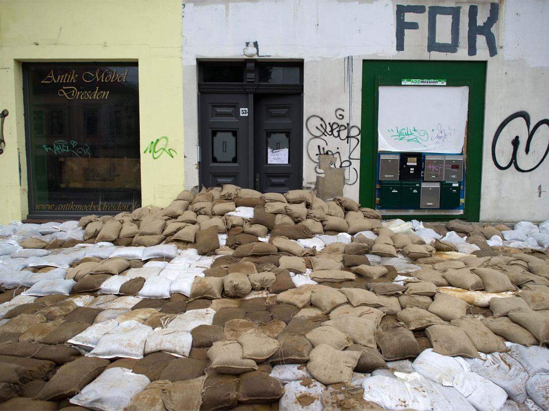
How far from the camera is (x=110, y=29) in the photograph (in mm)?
7046

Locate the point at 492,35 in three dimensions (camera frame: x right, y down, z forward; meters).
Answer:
(3.68, -2.87, 7.15)

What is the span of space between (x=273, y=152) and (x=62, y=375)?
5506 millimetres

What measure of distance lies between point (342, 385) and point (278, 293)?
4.80 feet

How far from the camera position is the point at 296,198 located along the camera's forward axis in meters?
6.07

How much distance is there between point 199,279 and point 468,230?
14.7ft

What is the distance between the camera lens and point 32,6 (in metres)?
7.04

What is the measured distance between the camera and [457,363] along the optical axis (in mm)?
2838

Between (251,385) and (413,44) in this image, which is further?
(413,44)

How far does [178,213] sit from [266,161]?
87.3 inches

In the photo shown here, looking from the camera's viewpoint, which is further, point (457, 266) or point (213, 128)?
point (213, 128)

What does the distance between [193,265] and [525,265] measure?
142 inches

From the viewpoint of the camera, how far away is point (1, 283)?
4.05 metres

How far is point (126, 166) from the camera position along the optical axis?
7370 millimetres

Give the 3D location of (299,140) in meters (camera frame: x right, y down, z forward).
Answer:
(0.44, -1.14, 7.38)

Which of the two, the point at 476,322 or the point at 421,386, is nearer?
the point at 421,386

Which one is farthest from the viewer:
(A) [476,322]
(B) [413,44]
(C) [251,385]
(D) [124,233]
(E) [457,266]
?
(B) [413,44]

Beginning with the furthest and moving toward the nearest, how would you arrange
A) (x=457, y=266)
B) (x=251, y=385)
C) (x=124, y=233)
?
(x=124, y=233), (x=457, y=266), (x=251, y=385)

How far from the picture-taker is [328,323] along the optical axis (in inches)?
128

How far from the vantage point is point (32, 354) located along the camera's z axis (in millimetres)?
2780

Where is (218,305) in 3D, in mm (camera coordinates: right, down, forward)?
(-493, 886, 3697)

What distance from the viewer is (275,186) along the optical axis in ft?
24.8

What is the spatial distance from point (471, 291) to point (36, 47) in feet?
24.8
